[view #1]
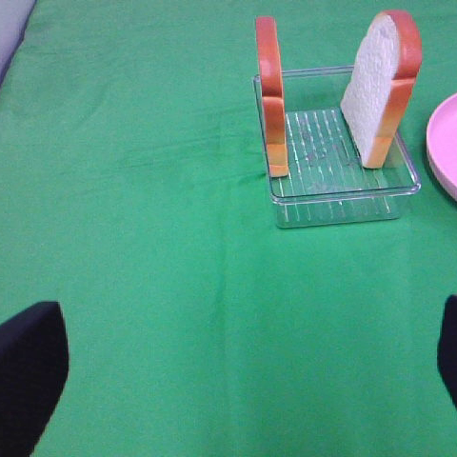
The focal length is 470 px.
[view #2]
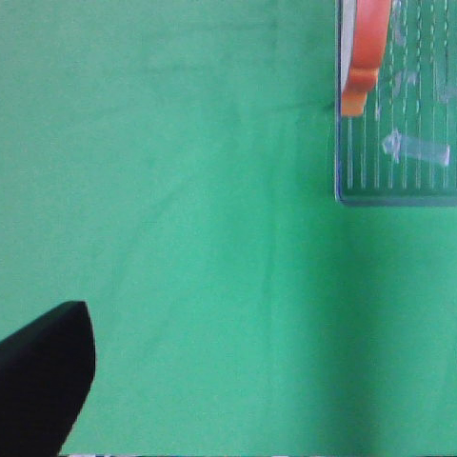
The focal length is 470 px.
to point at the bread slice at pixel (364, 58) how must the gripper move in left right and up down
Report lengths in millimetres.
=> right 52; up 57
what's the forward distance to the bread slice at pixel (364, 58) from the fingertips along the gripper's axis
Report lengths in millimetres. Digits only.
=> 177
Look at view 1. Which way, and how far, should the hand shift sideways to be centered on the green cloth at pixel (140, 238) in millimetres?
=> left 102
